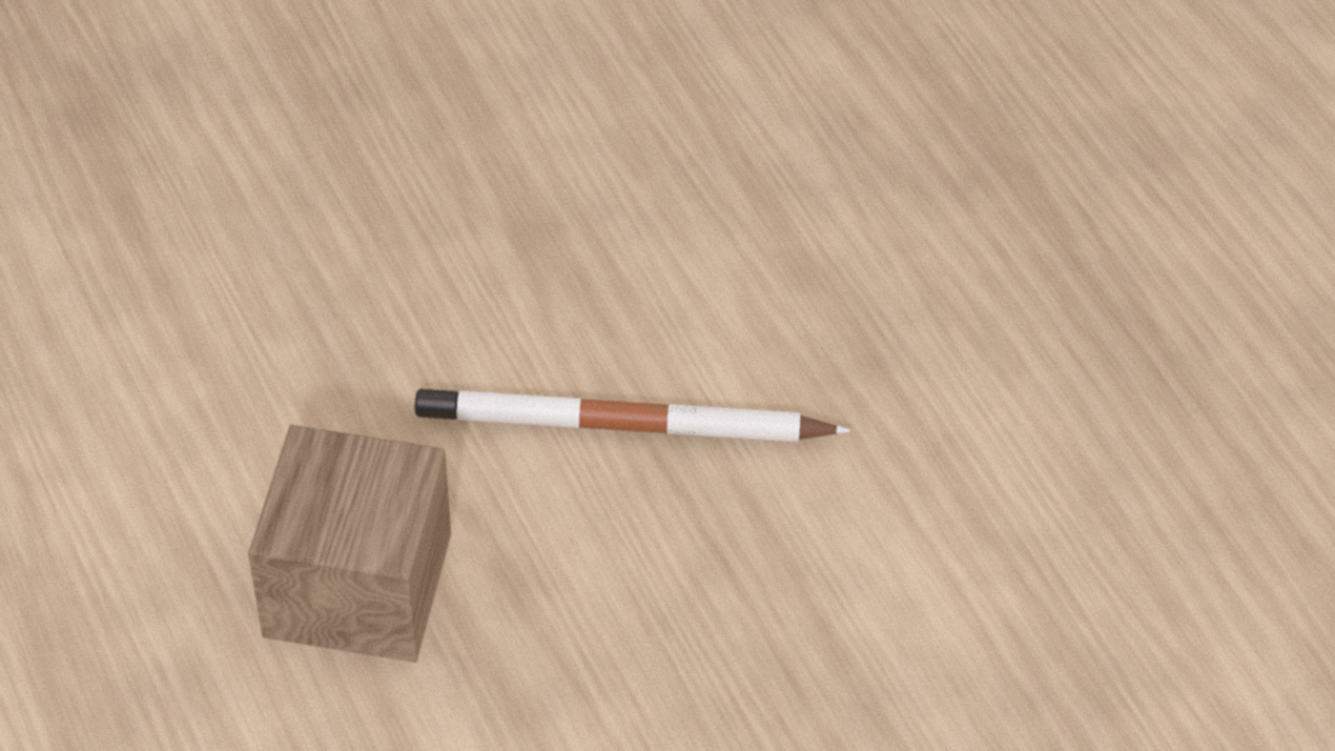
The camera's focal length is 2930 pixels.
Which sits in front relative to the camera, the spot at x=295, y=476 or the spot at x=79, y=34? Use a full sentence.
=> Comparing how far the spot at x=295, y=476 and the spot at x=79, y=34 are from the camera, the nearer is the spot at x=295, y=476.
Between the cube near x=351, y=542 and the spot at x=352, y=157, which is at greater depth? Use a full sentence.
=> Between the cube near x=351, y=542 and the spot at x=352, y=157, the object deeper in the scene is the spot at x=352, y=157.
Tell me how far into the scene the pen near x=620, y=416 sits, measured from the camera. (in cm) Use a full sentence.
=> Relative to the camera, the pen near x=620, y=416 sits at a depth of 97.0 centimeters.
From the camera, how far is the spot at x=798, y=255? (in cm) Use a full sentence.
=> The image puts the spot at x=798, y=255 at a depth of 102.5 centimeters.
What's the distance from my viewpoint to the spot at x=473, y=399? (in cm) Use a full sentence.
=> The spot at x=473, y=399 sits 97.2 centimeters from the camera.
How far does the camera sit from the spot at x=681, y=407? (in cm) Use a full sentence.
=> The distance from the camera to the spot at x=681, y=407 is 97.2 centimeters.
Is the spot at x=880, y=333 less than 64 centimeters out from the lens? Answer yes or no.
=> no
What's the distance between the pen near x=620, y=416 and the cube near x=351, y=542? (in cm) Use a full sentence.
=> The pen near x=620, y=416 and the cube near x=351, y=542 are 12.1 centimeters apart.
